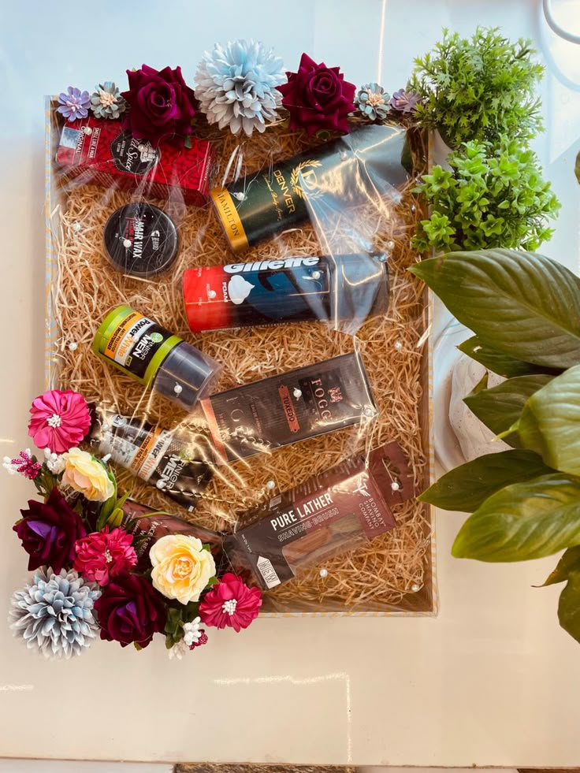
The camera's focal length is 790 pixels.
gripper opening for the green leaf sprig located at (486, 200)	10.3cm
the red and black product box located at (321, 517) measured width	6.1cm
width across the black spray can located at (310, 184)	4.5cm
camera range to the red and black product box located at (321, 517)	63.3cm
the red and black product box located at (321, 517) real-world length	16.0cm
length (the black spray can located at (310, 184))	16.0cm
